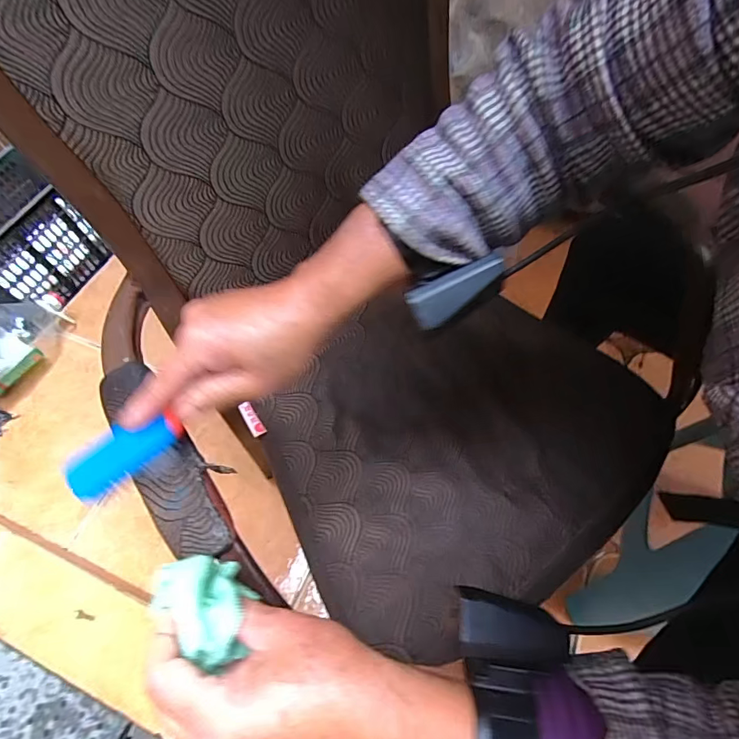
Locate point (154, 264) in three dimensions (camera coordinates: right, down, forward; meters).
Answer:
(-0.208, -0.101, 0.431)

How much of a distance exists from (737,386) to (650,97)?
152 millimetres

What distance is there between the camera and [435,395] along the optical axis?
54.7 centimetres

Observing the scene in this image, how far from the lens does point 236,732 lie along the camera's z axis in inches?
8.05

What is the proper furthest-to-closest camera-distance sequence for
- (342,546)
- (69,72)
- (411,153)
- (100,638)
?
1. (100,638)
2. (342,546)
3. (69,72)
4. (411,153)

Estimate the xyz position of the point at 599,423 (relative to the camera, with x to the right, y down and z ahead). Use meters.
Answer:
(0.276, 0.065, 0.526)

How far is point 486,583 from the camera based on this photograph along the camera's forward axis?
434 millimetres

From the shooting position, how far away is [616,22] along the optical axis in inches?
8.52

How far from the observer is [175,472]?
0.321 metres

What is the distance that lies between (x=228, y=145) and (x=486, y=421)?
396 millimetres

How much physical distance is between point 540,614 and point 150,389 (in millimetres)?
281

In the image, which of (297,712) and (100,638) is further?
(100,638)

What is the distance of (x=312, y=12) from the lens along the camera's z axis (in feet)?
1.237

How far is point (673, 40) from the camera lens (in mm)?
197

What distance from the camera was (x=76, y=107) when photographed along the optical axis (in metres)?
0.339

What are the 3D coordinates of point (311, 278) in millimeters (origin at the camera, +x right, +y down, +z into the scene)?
(-38, -60, 296)

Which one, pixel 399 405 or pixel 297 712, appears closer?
pixel 297 712

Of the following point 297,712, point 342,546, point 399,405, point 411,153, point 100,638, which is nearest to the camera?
point 297,712

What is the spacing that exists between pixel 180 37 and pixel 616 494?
0.586m

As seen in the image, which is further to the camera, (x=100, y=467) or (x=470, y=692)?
(x=100, y=467)

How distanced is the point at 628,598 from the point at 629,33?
2.490ft

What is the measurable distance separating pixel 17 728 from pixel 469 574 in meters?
0.779

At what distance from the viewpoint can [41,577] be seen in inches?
30.55
